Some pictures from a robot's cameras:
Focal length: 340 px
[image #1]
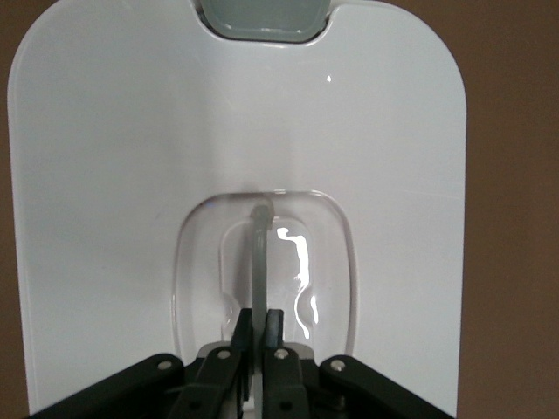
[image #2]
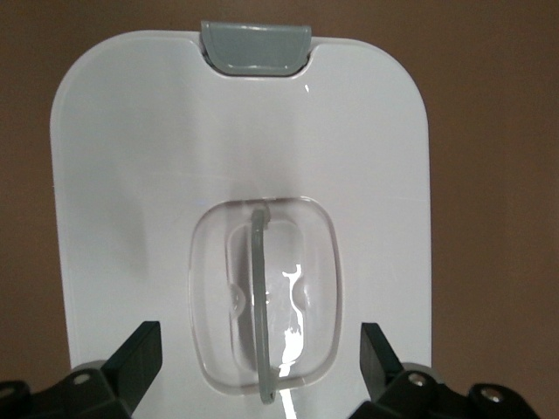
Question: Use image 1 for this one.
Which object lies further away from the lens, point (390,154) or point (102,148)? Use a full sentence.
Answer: Comparing point (390,154) with point (102,148), the object at greater depth is point (390,154).

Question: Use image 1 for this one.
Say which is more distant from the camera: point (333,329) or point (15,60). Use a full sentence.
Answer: Of point (333,329) and point (15,60), the more remote from the camera is point (333,329).

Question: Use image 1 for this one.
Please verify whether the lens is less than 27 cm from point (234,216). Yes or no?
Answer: yes

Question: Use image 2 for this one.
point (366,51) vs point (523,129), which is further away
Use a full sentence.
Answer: Of point (366,51) and point (523,129), the more distant from the viewpoint is point (523,129).

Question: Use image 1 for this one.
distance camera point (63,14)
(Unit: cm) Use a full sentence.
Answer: The estimated depth of point (63,14) from the camera is 14.7 cm.

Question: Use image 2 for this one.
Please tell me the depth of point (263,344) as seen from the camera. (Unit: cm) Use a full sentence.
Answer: The depth of point (263,344) is 20.9 cm.

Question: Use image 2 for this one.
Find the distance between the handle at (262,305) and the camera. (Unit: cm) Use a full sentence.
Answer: The handle at (262,305) appears at a camera distance of 20.7 cm.

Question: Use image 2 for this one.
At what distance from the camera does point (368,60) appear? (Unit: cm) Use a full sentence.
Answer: The distance between the lens and point (368,60) is 21.3 cm.

